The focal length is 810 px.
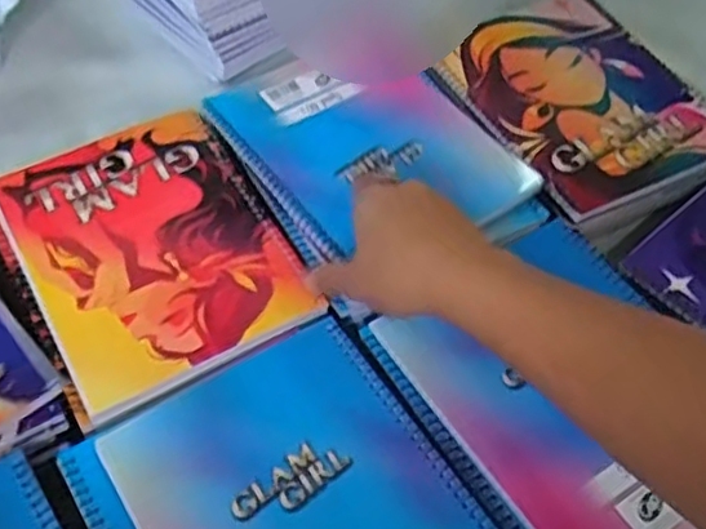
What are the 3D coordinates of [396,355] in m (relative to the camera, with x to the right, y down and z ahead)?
(0.025, 0.052, 0.464)

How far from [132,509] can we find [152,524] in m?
0.014

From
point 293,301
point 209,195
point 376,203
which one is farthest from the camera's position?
point 209,195

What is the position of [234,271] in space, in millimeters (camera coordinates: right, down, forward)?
(-72, 4, 497)

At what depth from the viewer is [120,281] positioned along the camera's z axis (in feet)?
1.610

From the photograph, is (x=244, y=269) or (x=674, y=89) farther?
(x=674, y=89)

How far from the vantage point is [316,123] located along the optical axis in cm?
57.0

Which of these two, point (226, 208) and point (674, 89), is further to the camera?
point (674, 89)

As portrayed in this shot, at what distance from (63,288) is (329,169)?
18.3 centimetres

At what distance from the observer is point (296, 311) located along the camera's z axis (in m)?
0.478

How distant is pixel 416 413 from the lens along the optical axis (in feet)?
1.469

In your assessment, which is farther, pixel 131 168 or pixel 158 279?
pixel 131 168

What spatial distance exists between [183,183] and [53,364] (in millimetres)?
147

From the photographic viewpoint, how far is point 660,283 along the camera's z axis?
1.637 feet

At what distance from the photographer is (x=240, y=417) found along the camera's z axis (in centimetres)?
43.7

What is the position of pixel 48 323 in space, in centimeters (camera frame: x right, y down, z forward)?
(-17.6, 3.4, 47.3)

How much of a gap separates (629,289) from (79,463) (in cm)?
32.4

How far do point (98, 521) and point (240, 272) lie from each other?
0.163 m

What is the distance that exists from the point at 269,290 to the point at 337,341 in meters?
0.055

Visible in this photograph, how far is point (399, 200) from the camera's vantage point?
0.422 m

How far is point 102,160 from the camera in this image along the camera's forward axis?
550 mm

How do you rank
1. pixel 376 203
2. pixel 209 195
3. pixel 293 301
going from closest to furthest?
pixel 376 203
pixel 293 301
pixel 209 195

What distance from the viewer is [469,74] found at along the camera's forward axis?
1.965ft
